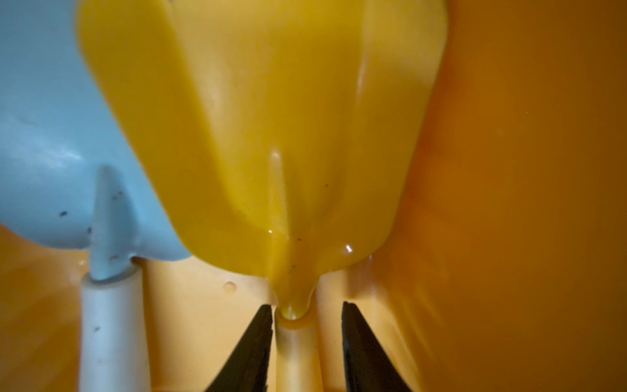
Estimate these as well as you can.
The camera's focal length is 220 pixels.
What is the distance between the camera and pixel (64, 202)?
7.4 cm
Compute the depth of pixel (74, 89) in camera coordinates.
6.2 cm
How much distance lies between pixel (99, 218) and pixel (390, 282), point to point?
11.0 cm
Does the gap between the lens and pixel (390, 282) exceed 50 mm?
yep
